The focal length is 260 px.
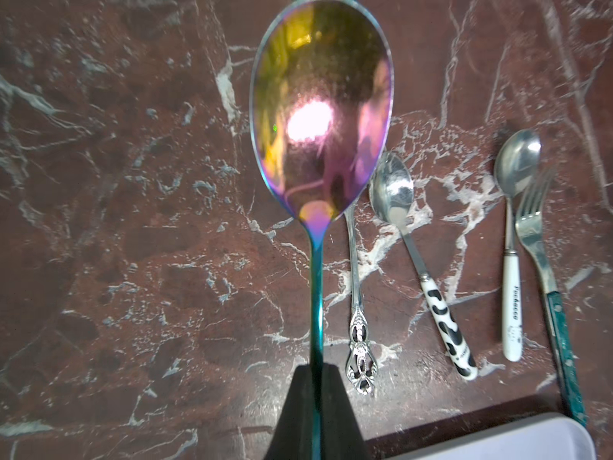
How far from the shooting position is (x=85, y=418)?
190 millimetres

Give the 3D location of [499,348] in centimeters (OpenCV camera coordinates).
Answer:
(16.7, 9.6, 21.7)

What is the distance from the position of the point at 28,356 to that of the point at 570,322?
0.433 m

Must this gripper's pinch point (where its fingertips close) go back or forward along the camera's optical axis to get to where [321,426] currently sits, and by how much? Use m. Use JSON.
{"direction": "back", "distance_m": 0.024}

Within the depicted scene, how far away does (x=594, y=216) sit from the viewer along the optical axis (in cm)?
22.5

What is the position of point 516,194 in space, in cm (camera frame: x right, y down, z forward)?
(18.0, -2.8, 21.4)

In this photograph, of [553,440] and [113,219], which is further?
[553,440]

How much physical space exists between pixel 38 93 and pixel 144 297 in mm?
153

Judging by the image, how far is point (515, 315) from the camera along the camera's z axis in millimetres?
203

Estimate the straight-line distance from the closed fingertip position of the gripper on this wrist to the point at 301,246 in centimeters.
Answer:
11.4

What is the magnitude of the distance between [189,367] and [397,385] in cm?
16.5

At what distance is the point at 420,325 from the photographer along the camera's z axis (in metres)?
0.211

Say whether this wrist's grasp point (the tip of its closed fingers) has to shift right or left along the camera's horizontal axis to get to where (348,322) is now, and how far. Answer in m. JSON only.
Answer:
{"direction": "right", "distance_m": 0.031}

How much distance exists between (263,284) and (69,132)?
0.171 m

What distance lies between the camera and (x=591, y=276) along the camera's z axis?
0.225m

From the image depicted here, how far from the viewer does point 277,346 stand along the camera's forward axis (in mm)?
201

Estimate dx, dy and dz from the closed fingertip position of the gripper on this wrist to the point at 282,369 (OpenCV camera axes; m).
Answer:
(-0.022, 0.051, 0.106)

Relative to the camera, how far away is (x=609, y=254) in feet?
0.742

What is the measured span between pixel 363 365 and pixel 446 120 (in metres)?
0.201

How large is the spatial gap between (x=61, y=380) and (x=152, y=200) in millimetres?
135

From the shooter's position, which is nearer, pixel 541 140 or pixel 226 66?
pixel 226 66

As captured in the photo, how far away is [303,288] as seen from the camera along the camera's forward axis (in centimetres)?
20.3

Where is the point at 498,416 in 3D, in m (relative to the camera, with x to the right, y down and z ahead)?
(0.167, 0.152, 0.218)

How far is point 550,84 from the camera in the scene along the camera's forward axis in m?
0.220
